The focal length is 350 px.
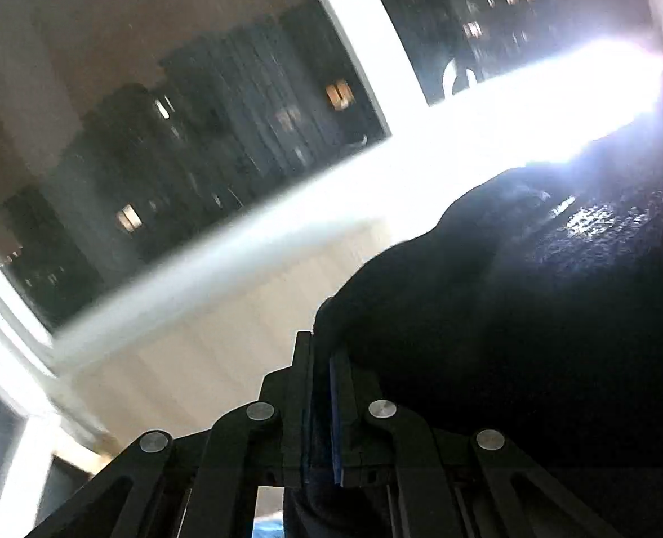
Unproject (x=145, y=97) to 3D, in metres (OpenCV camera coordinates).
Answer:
(-0.250, -0.228, 0.376)

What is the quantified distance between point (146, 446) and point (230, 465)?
23 mm

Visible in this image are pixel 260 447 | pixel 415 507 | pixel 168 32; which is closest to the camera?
pixel 415 507

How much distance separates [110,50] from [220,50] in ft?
0.54

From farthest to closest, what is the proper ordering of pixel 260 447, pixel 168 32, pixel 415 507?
pixel 168 32
pixel 260 447
pixel 415 507

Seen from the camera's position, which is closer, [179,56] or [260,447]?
[260,447]

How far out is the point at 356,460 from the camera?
0.225 ft

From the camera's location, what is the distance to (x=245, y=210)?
18.72 inches

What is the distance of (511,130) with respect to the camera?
463mm

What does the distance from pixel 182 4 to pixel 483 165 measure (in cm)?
48.8

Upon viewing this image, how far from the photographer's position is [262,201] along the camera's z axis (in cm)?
47.5

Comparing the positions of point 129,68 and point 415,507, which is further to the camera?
point 129,68

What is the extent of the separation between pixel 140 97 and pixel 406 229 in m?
0.41

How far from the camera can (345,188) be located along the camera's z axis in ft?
1.52

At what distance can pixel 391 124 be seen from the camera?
1.484ft

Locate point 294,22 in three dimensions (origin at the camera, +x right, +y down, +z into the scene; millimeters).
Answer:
(-48, -324, 372)

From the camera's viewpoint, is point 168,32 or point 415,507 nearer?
point 415,507

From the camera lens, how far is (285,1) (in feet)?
1.17

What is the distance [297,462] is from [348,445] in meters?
0.01

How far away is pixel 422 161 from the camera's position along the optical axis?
46.3 cm

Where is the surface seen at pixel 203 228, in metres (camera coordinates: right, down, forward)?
(-0.184, -0.056, 0.473)

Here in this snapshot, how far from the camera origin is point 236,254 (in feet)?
1.53

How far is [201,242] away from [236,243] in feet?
0.18
